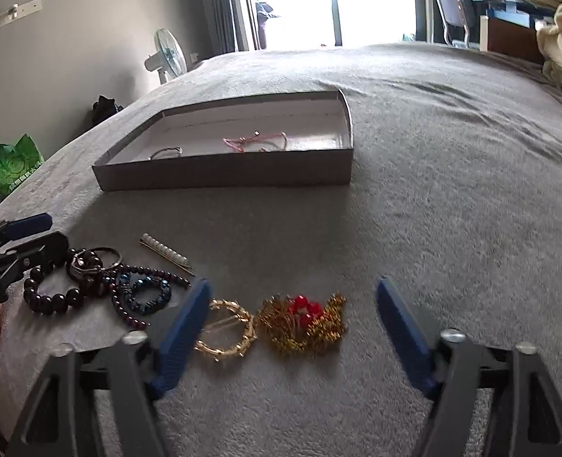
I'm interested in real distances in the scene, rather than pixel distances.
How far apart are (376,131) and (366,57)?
1.929 feet

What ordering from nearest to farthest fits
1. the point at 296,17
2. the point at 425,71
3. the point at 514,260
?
the point at 514,260 < the point at 425,71 < the point at 296,17

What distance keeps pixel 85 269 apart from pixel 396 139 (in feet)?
1.106

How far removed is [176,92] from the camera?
644 millimetres

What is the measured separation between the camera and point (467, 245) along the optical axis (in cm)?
16.4

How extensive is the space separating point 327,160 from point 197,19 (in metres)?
2.720

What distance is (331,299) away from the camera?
0.154m

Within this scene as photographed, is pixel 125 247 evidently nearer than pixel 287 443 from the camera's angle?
No

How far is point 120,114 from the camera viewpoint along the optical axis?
57.1 cm

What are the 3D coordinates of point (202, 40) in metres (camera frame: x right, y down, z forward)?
(-0.786, -1.795, 2.131)

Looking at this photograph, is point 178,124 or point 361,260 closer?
point 361,260

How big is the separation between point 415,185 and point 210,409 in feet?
0.744

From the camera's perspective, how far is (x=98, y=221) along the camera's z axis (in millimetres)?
242

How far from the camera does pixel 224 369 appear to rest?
5.06 inches

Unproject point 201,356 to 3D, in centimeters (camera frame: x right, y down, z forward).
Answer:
(-4.3, 7.0, 13.4)

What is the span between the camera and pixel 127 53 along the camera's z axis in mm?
1406

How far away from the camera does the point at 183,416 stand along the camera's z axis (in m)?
0.107
